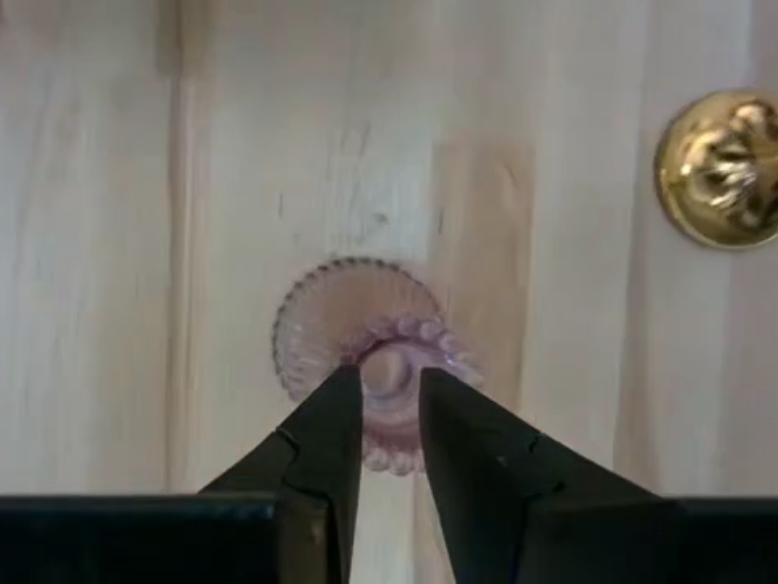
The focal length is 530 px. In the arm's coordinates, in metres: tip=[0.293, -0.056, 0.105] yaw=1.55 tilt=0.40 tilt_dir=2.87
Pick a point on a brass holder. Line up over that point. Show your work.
Brass holder: at (735, 153)
Spot straight below the gripper: (348, 356)
Gap right in the image: about 0.155 m
Gap up in the image: about 0.079 m
Image right, in the arm's axes = (cos(yaw), sin(yaw)) = (cos(1.55), sin(1.55)) = (0.021, 1.000)
Image up, in the arm's axes = (-sin(yaw), cos(yaw)) = (-1.000, 0.021)
Move = gap right * image right + gap up * image up = 0.155 * (0.021, 1.000) + 0.079 * (-1.000, 0.021) = (-0.076, 0.157) m
Target = tip + move = (0.293, -0.056) + (-0.076, 0.157) = (0.217, 0.101) m
Distance to move = sqrt((-0.076)^2 + 0.157^2) = 0.174 m
Lined up before moving (within 0.02 m)? 0.174 >= 0.02, so no
